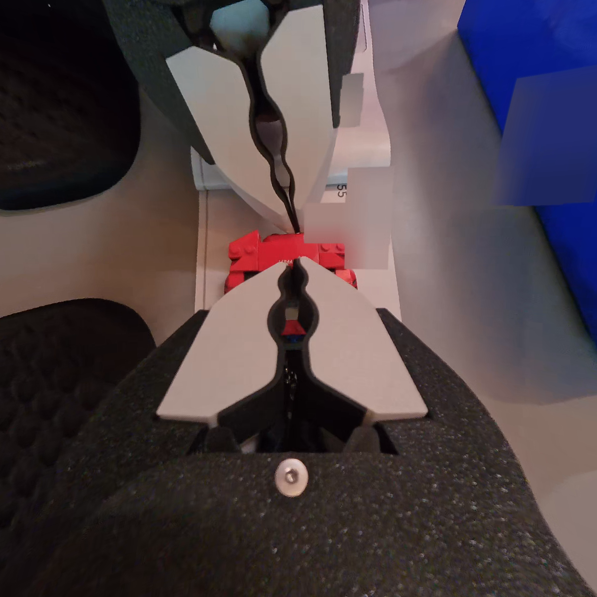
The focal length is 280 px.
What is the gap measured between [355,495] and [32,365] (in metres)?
0.190

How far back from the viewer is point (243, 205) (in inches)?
7.41

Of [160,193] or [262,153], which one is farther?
[160,193]

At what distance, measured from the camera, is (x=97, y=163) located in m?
0.183

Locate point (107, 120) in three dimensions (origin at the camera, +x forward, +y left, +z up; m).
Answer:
(0.187, 0.133, 0.125)

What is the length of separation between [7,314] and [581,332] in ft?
1.169

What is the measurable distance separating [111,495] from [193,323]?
47 mm

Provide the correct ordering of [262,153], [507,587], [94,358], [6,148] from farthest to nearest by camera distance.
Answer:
[6,148]
[94,358]
[262,153]
[507,587]

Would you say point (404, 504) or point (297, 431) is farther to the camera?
point (297, 431)

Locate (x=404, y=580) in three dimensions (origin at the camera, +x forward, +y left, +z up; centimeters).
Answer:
(4.1, -1.5, -3.9)

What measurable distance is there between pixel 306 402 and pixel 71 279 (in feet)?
0.627

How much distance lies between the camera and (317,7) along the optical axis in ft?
0.316

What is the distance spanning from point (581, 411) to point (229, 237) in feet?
0.756

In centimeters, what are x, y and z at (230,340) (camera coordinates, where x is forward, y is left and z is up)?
(8.4, 2.0, -1.2)

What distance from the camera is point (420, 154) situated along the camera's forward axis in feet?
0.630

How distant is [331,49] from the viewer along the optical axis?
104 mm

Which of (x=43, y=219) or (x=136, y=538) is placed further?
(x=43, y=219)

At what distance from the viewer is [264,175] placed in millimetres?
132

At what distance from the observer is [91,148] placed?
0.598 feet

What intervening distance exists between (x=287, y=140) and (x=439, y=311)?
13.1cm

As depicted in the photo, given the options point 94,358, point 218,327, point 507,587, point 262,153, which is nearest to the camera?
point 507,587

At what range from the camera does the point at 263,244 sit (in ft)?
0.492

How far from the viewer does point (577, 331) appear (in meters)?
0.168
